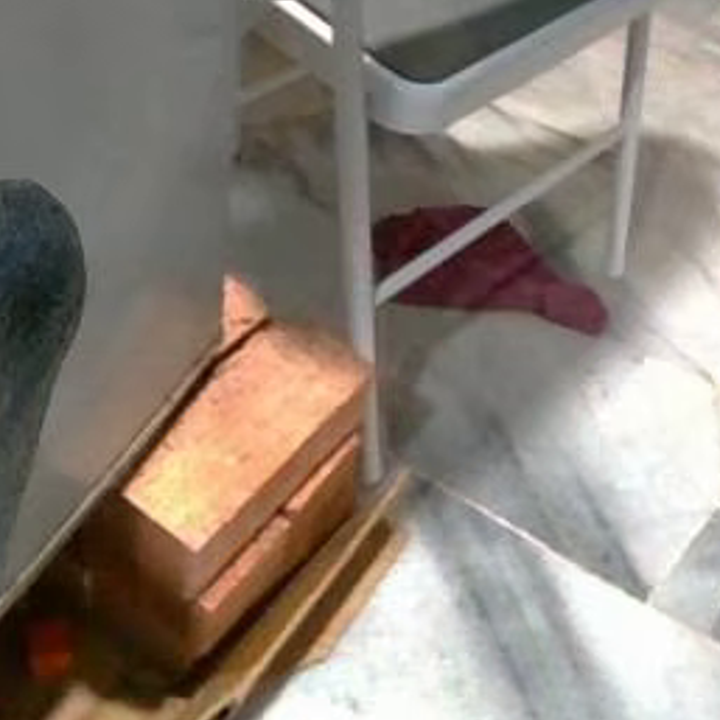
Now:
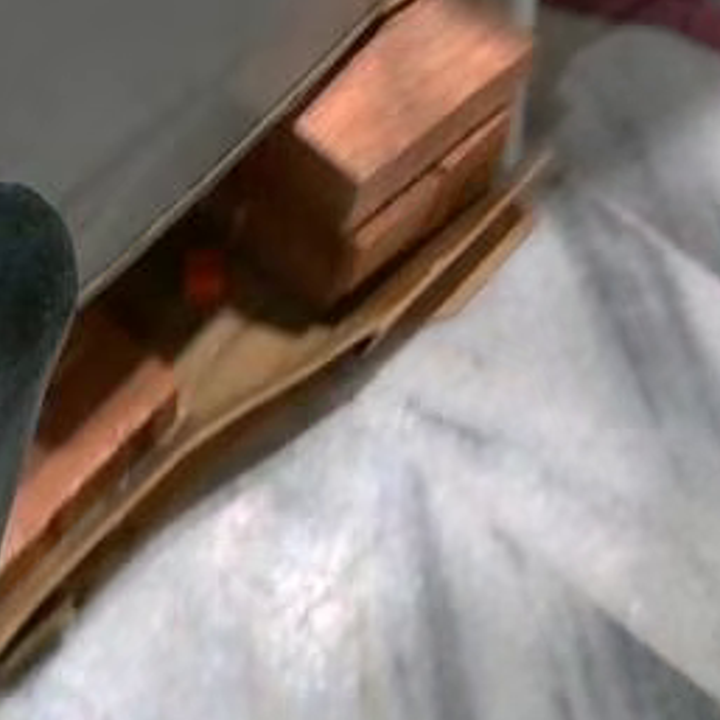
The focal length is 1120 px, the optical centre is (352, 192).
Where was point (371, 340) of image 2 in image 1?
[230, 708]
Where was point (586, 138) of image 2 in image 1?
[451, 439]
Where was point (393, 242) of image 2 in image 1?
[249, 592]
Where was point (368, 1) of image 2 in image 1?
[192, 355]
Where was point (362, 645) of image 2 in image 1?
out of view
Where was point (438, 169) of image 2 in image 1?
[286, 512]
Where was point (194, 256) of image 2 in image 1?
[43, 628]
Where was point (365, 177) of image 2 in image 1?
[204, 541]
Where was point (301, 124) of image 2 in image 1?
[134, 489]
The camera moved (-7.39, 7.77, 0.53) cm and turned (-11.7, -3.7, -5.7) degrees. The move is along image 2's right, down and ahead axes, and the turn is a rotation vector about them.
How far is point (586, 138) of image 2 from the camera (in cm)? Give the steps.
In image 1: (451, 439)
Lens distortion: small
With the camera's turn undone = (451, 439) rotated by (11.7, 3.7, 5.7) degrees = (508, 220)
Shift in y = 220 - 138 = 82 px
Pixels from centre = 220 - 192 = 28 px
Depth = (focal length * move down - pixels from centre * move ahead) / shift = (1120 * 7.77 - 28 * 0.53) / 82 = (8702.4 - 14.84) / 82 = 8687.56 / 82 = 105.9 cm
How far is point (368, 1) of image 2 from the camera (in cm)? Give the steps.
In image 1: (192, 355)
Lens distortion: small
With the camera's turn undone = (192, 355) rotated by (11.7, 3.7, 5.7) degrees = (262, 112)
Shift in y = 112 - 1 = 111 px
Pixels from centre = 112 - 192 = -80 px
Depth = (focal length * move down - pixels from centre * move ahead) / shift = (1120 * 7.77 - (-80) * 0.53) / 111 = (8702.4 - (-42.4)) / 111 = 8744.8 / 111 = 78.8 cm
